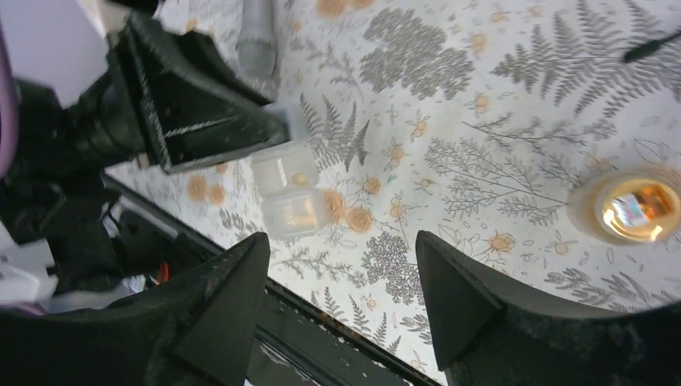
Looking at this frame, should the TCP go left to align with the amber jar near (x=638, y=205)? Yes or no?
No
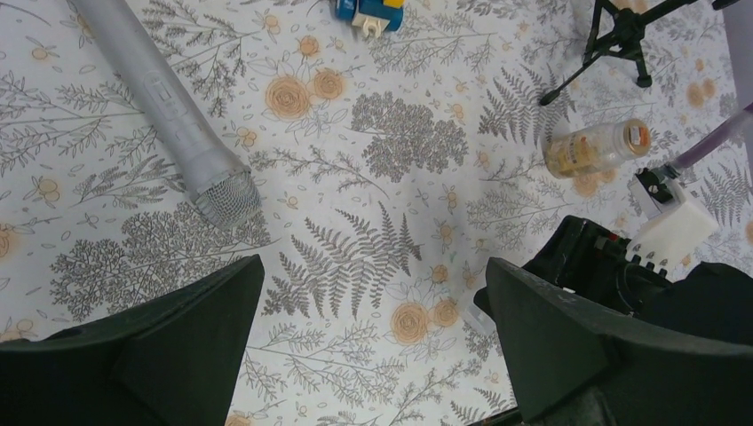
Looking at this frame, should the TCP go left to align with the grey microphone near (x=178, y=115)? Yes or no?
Yes
